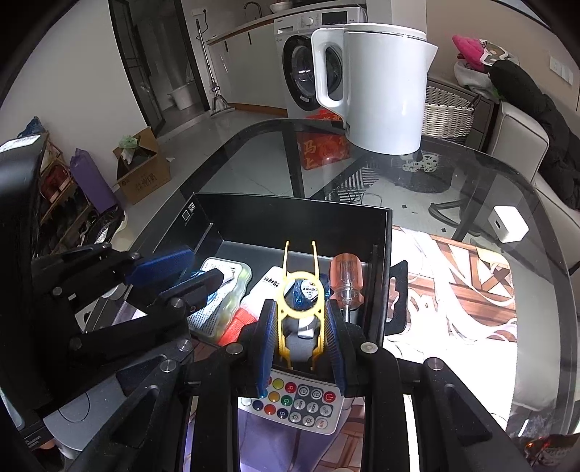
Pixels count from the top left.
camera-to-black box @ (290, 214) distance = 17.5 cm
greater camera distance (pixel (148, 368), the yellow clip @ (298, 291)) = the yellow clip @ (298, 291)
front-most of the remote @ (295, 403), the screwdriver @ (346, 281) = the remote
